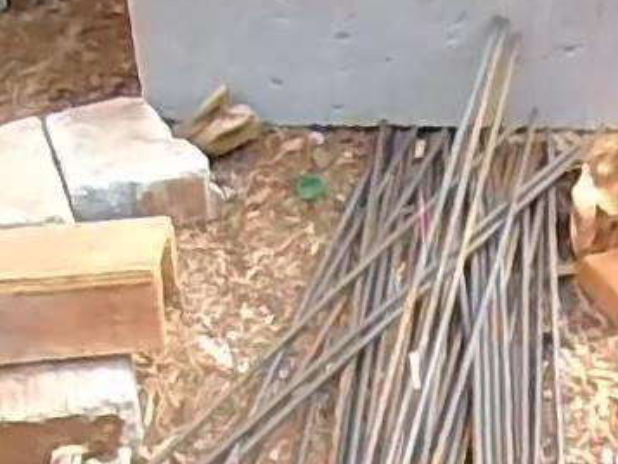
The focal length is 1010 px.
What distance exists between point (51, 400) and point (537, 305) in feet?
1.570

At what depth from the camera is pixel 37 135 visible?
1.170m

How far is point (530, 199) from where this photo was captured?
1073 millimetres

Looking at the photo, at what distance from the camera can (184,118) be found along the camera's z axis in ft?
4.041

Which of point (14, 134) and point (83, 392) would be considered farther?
point (14, 134)

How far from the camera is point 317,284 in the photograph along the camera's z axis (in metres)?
1.019

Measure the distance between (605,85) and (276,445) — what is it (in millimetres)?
606

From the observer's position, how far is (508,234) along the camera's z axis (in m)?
1.043

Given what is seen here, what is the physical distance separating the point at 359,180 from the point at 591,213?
258 millimetres

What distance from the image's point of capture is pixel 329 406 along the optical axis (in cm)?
89.6

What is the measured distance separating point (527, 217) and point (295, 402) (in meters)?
0.347

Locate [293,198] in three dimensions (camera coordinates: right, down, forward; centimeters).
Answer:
(-1.8, -3.8, 114.1)

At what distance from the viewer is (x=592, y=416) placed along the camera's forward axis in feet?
2.840

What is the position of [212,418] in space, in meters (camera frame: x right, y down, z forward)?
(-0.087, 0.166, 0.894)

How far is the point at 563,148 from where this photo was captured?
3.903 ft

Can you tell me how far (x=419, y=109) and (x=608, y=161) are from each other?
0.758 ft

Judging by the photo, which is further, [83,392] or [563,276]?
[563,276]

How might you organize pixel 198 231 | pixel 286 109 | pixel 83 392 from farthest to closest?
pixel 286 109 → pixel 198 231 → pixel 83 392

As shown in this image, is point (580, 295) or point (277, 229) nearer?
point (580, 295)

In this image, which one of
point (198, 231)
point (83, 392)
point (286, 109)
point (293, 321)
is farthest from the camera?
point (286, 109)

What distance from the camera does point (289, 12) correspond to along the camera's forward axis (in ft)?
3.800

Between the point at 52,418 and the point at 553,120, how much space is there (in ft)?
2.276

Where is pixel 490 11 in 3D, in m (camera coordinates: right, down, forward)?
(0.200, -0.242, 1.129)
